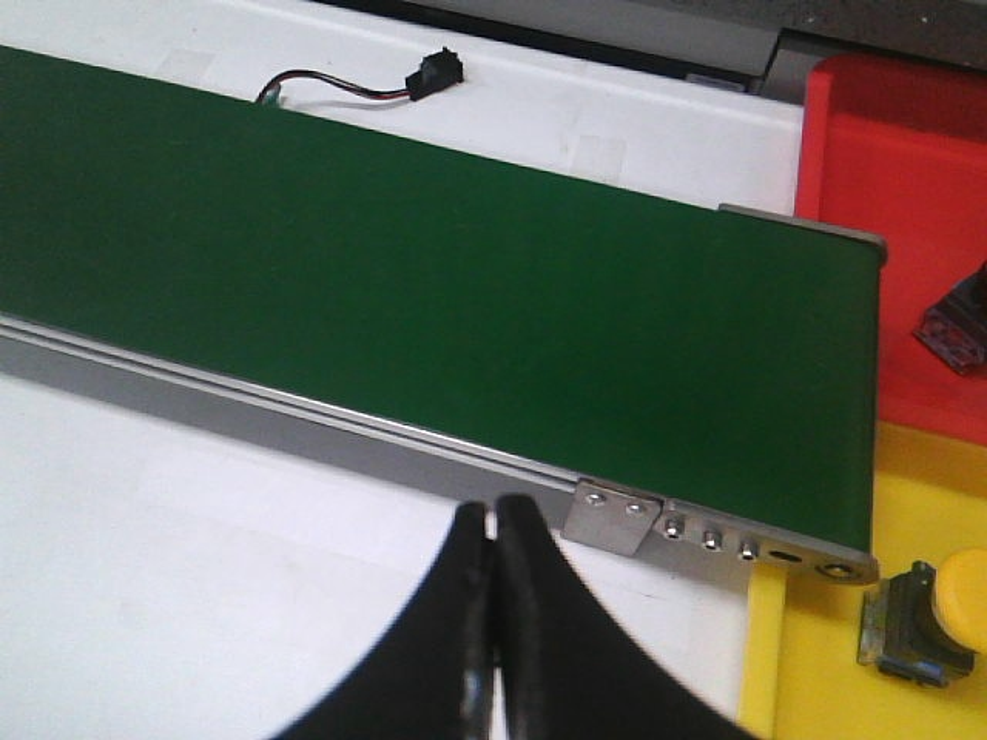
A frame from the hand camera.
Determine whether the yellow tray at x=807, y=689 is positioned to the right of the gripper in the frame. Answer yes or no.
Yes.
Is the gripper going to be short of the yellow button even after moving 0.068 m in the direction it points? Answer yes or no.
Yes.
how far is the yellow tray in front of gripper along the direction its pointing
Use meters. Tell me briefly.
0.153 m.
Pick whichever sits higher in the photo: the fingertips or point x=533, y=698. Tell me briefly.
The fingertips are higher in the photo.
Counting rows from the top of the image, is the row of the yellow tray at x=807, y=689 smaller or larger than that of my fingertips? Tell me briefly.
The row number is larger for the yellow tray at x=807, y=689.
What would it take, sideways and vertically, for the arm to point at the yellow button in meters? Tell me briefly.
Approximately 0.162 m to the right and 0.097 m down.
